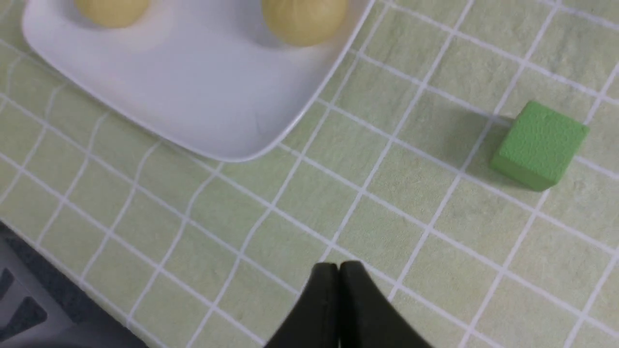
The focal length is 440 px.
1. Need depth of the green cube from the camera. (Unit: cm) Digits only.
23.5
2. What does the green cube measure across in cm? Digits only.
3.5
